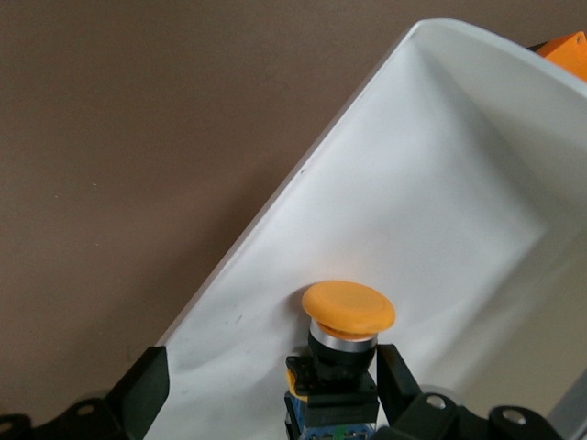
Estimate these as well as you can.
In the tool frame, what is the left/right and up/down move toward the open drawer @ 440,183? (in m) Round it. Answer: It's 0.08 m right and 0.08 m up.
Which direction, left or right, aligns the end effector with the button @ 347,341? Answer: right
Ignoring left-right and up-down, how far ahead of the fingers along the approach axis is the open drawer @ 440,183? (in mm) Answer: That'd be 16 mm.
